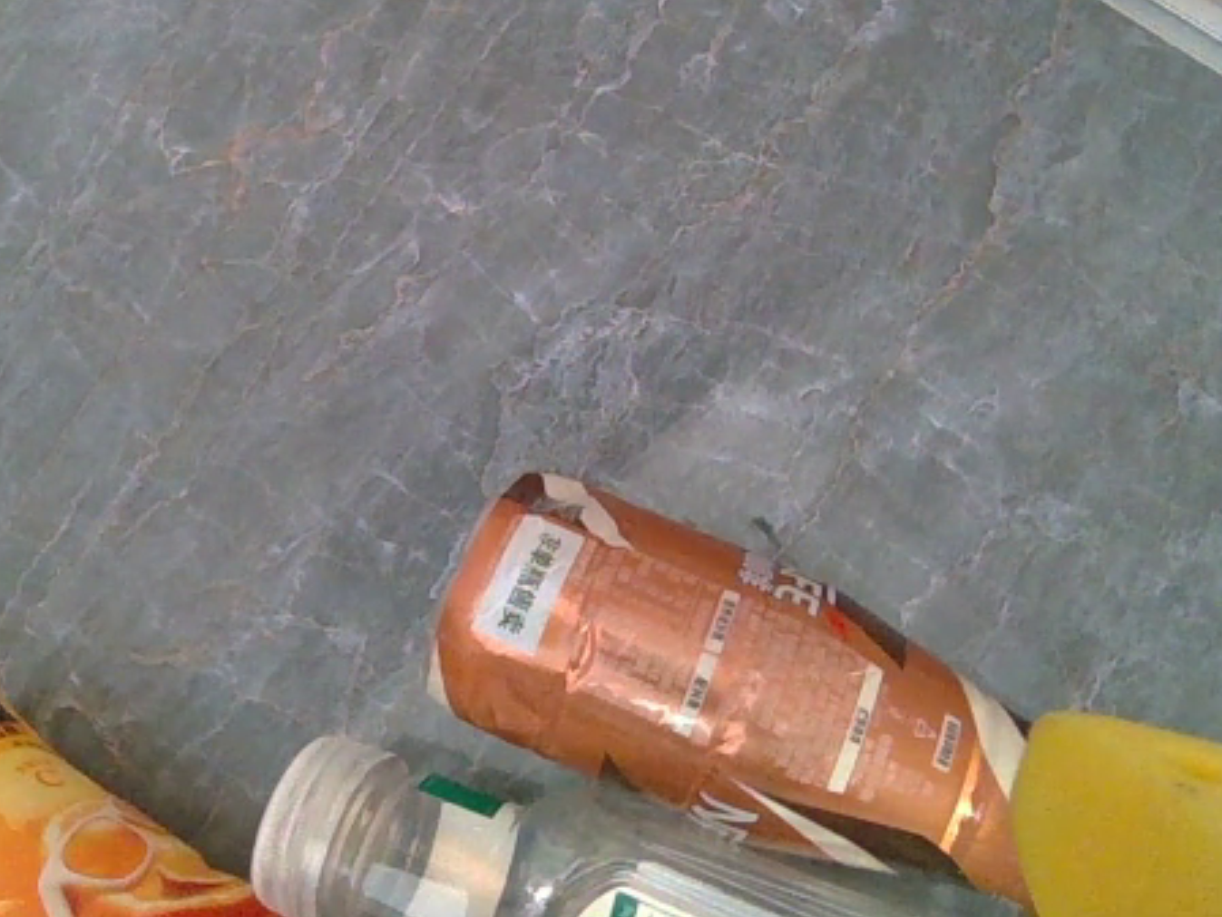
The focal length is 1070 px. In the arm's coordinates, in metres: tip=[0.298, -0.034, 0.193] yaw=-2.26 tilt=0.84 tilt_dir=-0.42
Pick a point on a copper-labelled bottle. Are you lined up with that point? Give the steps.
Copper-labelled bottle: at (719, 708)
Spot straight below the gripper: (676, 751)
Gap right in the picture ≈ 0.009 m
Gap up in the picture ≈ 0.008 m
Picture right, in the arm's axes = (cos(yaw), sin(yaw)) = (cos(-2.26), sin(-2.26)) = (-0.636, -0.772)
Picture up, in the arm's axes = (-sin(yaw), cos(yaw)) = (0.772, -0.636)
Move = gap right · picture right + gap up · picture up = 0.009 · (-0.636, -0.772) + 0.008 · (0.772, -0.636) = (0.000, -0.012) m
Goal = tip + move = (0.298, -0.034) + (0.000, -0.012) = (0.298, -0.046) m
Distance to move = √(0.000² + (-0.012)²) = 0.012 m
Lined up (within 0.02 m)? 0.012 < 0.02, so yes
